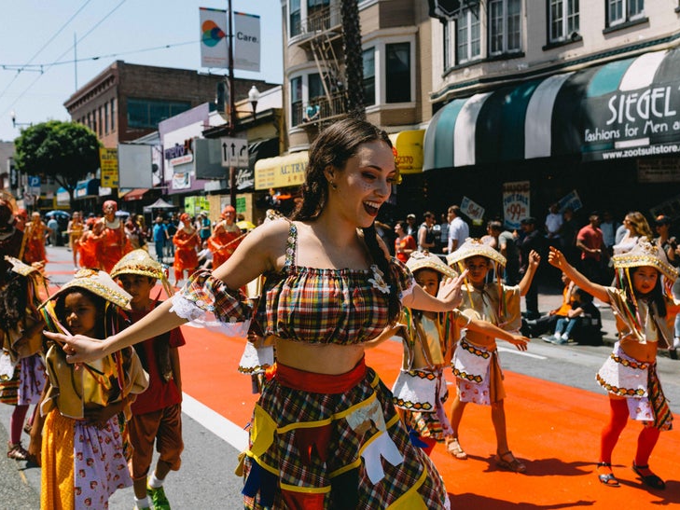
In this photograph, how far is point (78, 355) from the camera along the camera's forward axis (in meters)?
2.69

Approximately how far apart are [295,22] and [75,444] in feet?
80.0

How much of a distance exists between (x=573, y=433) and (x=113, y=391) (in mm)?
4220

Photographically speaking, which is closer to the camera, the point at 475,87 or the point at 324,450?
the point at 324,450

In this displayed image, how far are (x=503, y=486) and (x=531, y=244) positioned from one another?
25.2 feet

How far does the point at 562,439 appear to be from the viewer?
5.85m

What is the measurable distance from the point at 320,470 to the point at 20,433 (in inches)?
150

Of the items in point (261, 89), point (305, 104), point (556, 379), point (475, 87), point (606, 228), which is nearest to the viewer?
point (556, 379)

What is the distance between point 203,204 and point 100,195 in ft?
82.4

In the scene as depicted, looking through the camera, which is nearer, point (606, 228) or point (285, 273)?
point (285, 273)

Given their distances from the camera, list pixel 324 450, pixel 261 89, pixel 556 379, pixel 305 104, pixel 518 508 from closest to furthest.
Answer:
pixel 324 450
pixel 518 508
pixel 556 379
pixel 305 104
pixel 261 89

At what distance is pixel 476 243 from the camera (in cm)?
513

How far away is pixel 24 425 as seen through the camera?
5.98 meters

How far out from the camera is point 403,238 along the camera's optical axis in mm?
15468

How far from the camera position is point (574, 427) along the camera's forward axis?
20.4 feet

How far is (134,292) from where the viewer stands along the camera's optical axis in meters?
4.30

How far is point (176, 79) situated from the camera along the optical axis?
55249mm

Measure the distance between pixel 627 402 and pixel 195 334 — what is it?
24.8 feet

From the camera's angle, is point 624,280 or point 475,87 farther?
point 475,87

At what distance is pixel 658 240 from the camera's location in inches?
400

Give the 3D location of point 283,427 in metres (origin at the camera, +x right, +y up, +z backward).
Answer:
(-0.23, -0.69, -2.64)

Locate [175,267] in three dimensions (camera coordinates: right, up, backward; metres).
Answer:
(-3.80, -0.28, -15.27)

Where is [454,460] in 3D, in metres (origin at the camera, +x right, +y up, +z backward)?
(0.92, -1.64, -5.33)
